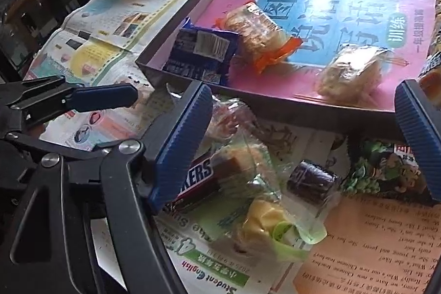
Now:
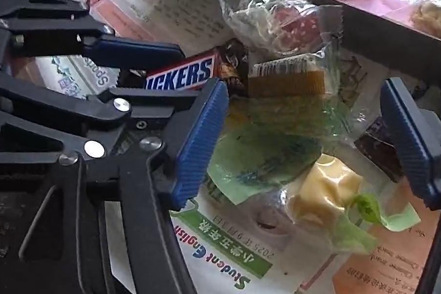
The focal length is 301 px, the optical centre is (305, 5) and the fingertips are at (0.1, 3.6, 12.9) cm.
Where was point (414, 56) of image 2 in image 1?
[327, 118]
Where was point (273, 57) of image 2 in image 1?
[218, 142]
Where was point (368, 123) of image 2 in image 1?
[290, 173]
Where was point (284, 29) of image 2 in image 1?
[220, 123]
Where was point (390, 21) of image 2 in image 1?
[297, 101]
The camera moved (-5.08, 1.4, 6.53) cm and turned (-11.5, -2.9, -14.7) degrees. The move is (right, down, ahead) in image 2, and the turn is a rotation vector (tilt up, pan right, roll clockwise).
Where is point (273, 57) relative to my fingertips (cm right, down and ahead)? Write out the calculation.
Same point in image 1: (218, 142)
Lens distortion: too large to triangulate
Depth ≈ 13.1 cm
Right of the camera = (x - centre x) · depth / focal length = (273 - 305) · 13.1 / 301 = -1.4 cm
Down from the camera = (y - centre y) · depth / focal length = (57 - 5) · 13.1 / 301 = 2.3 cm
From the fingertips = (right, down, depth) - fingertips = (-1.4, 2.3, 13.1) - (0.1, 3.6, 12.9) = (-1.5, -1.3, 0.2) cm
If I closed now, would that point be between the fingertips? maybe
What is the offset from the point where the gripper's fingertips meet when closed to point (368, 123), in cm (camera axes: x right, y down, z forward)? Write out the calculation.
Same point in image 1: (290, 173)
Lens distortion: too large to triangulate
Depth ≈ 12.4 cm
Right of the camera ≈ 2.8 cm
Down from the camera ≈ 5.2 cm
From the fingertips = (right, down, depth) - fingertips = (2.8, 5.2, 12.4) - (0.1, 3.6, 12.9) = (2.7, 1.6, -0.5) cm
If I closed now, would that point be between the fingertips? maybe
